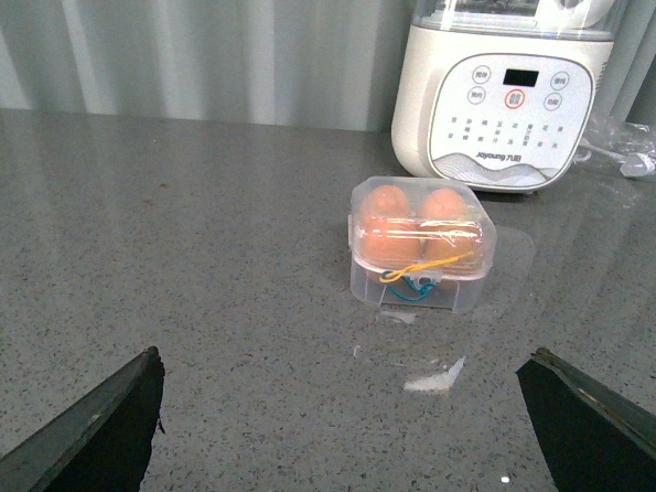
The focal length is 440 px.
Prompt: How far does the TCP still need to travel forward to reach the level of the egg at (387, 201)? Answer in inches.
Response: Around 9.4 in.

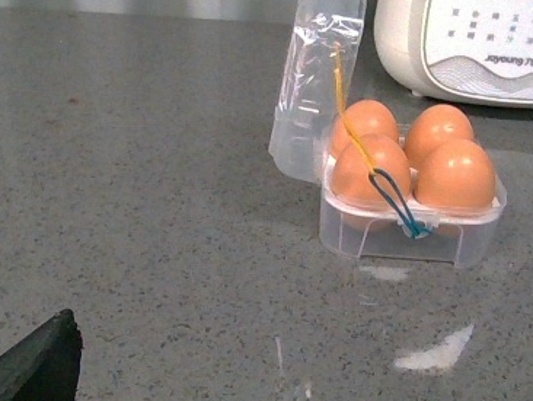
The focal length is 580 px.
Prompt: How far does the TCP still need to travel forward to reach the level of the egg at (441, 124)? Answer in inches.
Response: Around 9.5 in.

